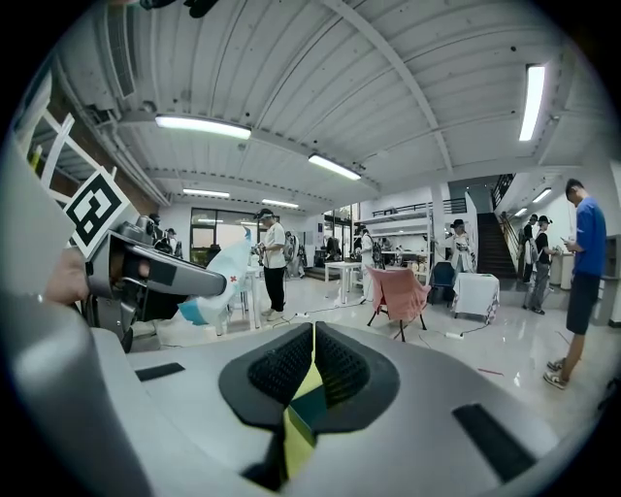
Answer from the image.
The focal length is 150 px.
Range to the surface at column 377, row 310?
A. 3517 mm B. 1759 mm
B.
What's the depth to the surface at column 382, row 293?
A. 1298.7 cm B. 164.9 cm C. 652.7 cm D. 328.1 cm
B.
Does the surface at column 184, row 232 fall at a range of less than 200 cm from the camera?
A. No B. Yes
A.
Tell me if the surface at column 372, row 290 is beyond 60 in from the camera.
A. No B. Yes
B.
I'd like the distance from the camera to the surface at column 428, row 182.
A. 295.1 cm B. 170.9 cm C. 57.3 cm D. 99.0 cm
A.
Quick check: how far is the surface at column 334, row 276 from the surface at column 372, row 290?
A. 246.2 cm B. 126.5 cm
A.
